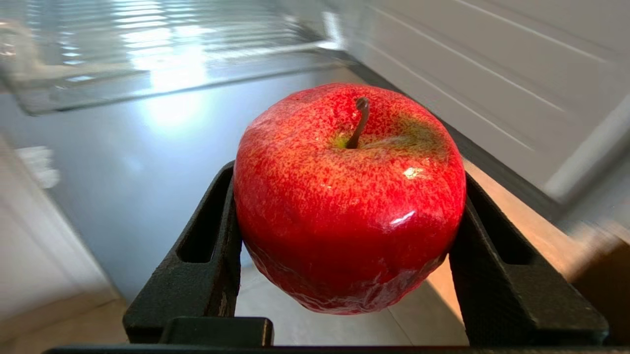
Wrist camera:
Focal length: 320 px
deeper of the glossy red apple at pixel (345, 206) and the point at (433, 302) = the point at (433, 302)
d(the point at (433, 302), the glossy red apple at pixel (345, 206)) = 115.2 centimetres
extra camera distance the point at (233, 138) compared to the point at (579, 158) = 39.1 centimetres
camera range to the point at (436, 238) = 7.9 centimetres
